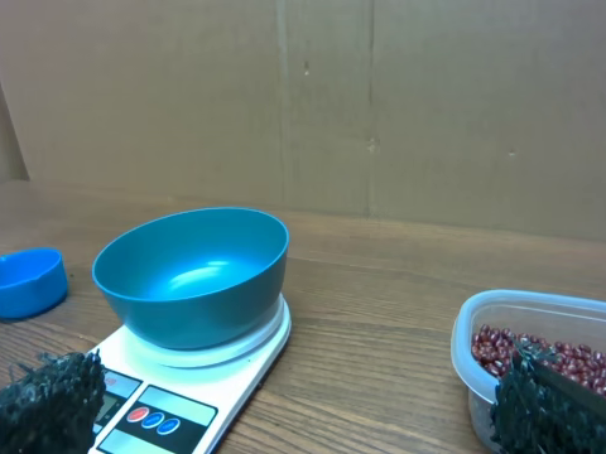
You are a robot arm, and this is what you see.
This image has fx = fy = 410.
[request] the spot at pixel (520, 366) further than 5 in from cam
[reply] No.
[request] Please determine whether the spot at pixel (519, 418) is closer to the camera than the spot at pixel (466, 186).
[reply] Yes.
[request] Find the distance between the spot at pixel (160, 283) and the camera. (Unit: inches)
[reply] About 16.1 in.
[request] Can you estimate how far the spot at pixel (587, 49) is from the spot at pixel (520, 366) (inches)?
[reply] About 20.7 in.
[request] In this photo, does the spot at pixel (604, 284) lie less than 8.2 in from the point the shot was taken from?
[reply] No.
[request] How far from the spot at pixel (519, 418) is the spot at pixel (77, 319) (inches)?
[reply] About 18.1 in.
